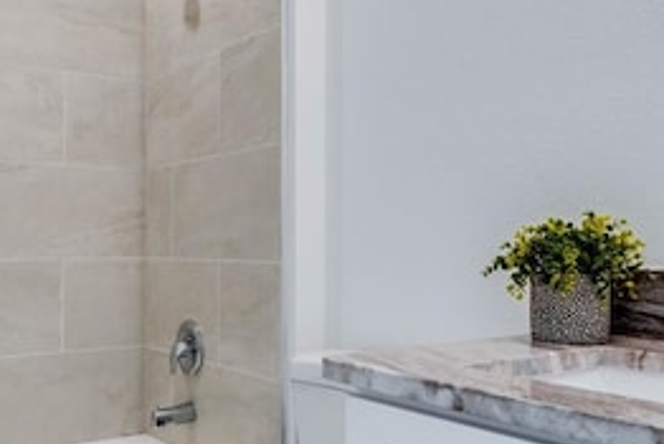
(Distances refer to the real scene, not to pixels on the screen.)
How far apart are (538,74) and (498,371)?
0.66 m

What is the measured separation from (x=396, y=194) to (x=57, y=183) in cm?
111

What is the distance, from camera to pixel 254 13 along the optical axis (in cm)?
195

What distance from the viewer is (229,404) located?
2024 millimetres

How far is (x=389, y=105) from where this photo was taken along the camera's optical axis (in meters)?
1.75

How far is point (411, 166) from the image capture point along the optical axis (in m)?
1.70

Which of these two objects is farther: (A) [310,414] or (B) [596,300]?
(A) [310,414]

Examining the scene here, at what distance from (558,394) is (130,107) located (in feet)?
6.24

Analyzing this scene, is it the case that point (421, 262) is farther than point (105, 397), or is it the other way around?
point (105, 397)

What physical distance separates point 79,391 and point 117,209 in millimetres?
579

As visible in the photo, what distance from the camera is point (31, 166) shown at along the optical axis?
2.21 meters

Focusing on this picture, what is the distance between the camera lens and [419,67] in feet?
5.56

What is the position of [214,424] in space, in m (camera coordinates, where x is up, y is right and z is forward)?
(-0.56, -0.33, 2.09)

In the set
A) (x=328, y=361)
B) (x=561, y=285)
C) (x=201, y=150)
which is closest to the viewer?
(x=328, y=361)

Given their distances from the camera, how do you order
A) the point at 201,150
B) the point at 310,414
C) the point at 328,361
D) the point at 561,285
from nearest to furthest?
the point at 328,361, the point at 561,285, the point at 310,414, the point at 201,150

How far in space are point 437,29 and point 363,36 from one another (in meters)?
0.22

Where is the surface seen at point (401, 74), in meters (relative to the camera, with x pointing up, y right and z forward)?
(0.32, 0.15, 1.73)

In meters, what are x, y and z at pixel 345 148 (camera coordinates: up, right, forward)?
(0.17, 0.03, 1.85)

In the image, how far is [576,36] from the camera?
142 centimetres

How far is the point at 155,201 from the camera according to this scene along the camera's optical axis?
2378mm

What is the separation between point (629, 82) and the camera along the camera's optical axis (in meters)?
1.34

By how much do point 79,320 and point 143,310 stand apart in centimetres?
21

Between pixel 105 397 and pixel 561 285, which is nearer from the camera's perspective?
pixel 561 285
